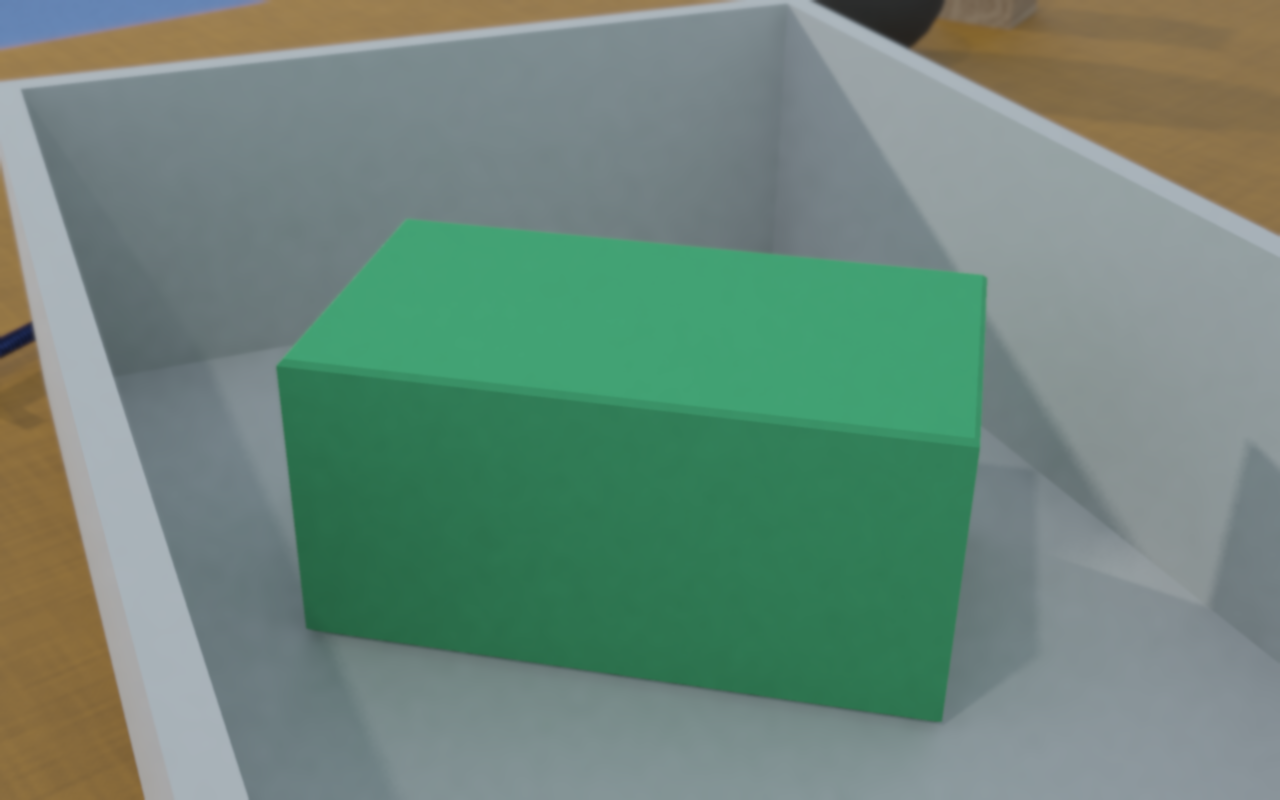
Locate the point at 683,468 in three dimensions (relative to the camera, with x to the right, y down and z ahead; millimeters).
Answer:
(7, 11, 254)

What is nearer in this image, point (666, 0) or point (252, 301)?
point (252, 301)

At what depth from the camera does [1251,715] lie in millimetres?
271

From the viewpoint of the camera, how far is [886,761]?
0.854 feet

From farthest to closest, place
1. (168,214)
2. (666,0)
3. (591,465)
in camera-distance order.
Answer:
(666,0) > (168,214) > (591,465)

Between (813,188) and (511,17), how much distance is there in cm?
28.9

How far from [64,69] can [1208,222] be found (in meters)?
0.45

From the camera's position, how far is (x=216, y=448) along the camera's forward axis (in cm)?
34.5

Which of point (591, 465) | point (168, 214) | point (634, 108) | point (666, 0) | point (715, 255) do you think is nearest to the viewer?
point (591, 465)

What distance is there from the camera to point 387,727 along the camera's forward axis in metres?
0.27

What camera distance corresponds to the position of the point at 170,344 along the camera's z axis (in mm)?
375

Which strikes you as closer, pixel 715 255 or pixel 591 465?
pixel 591 465

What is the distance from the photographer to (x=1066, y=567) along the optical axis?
1.015 feet

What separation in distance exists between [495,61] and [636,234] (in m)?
0.06

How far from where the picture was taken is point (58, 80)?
340mm

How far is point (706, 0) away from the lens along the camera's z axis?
0.69m

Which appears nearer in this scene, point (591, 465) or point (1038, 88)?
point (591, 465)

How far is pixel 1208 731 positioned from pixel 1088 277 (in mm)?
93

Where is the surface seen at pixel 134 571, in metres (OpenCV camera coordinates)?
(-0.059, 0.020, 0.182)

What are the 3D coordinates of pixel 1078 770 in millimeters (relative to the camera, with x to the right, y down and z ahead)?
(73, 61, 259)

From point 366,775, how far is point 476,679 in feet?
0.10

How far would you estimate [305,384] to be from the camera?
261 mm

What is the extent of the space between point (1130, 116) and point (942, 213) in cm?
23.5
